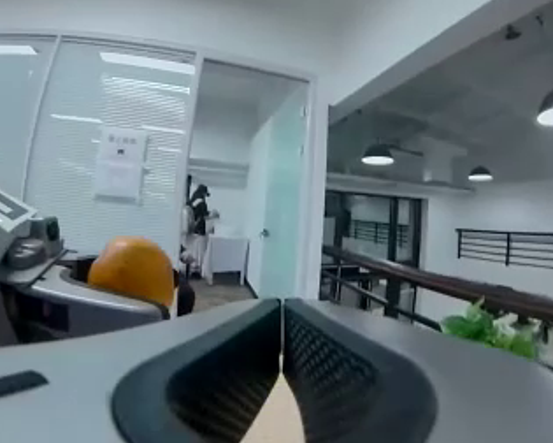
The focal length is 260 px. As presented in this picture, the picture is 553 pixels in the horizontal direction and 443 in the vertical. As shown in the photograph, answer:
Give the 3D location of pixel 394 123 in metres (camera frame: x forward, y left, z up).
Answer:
(4.925, -2.460, 1.965)

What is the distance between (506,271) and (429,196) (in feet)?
9.120

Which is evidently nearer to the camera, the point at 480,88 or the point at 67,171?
the point at 67,171

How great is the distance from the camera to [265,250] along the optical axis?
9.110 ft

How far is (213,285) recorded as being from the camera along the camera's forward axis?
4.102m

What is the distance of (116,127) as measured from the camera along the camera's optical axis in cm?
156.5

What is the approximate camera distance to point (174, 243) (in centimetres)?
174.7

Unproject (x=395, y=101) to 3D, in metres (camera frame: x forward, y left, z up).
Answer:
(4.055, -2.116, 2.058)

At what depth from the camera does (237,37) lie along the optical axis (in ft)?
5.743

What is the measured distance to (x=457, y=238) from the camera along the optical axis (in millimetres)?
6864

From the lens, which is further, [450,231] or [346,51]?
[450,231]

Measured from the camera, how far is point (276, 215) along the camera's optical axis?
2540 mm

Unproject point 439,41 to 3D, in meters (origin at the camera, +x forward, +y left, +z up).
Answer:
(0.989, -0.826, 0.867)

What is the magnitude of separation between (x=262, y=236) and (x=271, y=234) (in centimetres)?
31.4

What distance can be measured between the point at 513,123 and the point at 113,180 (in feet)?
20.988

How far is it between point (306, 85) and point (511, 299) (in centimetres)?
198.5

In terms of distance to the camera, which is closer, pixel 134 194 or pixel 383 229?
pixel 134 194

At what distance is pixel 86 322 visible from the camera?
148 mm

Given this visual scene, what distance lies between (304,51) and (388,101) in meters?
2.866

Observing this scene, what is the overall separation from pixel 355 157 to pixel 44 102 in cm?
482.3

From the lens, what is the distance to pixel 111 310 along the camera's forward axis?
0.154m

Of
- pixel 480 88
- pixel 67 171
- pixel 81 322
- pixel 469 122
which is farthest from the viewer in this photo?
pixel 469 122

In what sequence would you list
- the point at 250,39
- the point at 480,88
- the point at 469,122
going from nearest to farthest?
the point at 250,39
the point at 480,88
the point at 469,122
